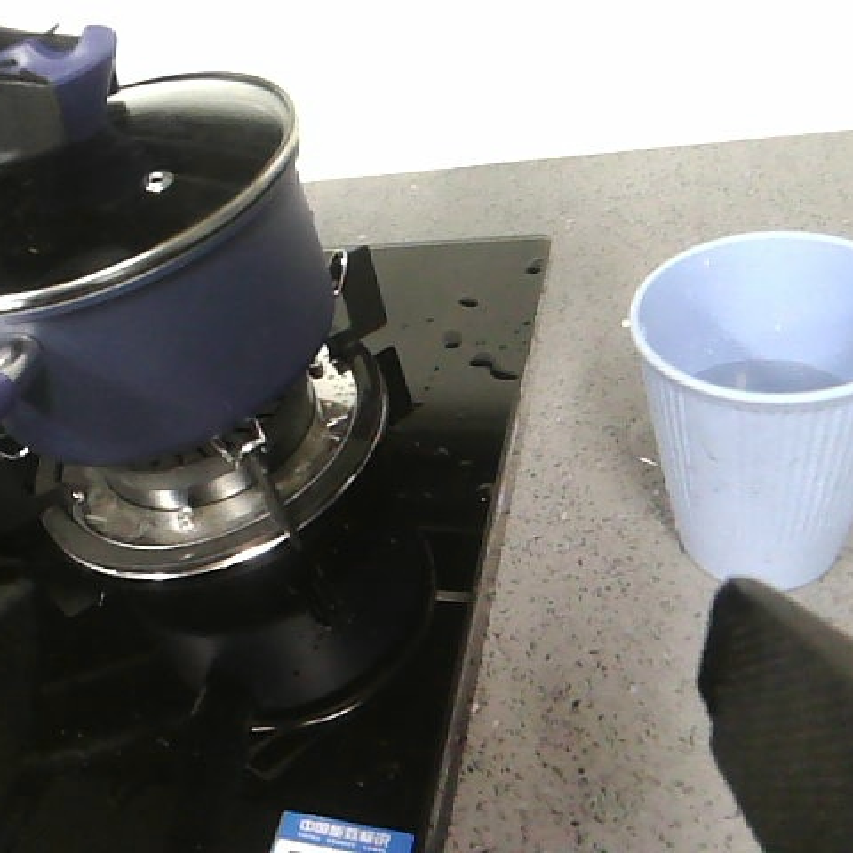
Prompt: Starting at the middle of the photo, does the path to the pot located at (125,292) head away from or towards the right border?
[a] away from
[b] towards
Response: a

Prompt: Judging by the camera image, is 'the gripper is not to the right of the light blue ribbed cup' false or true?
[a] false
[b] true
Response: b

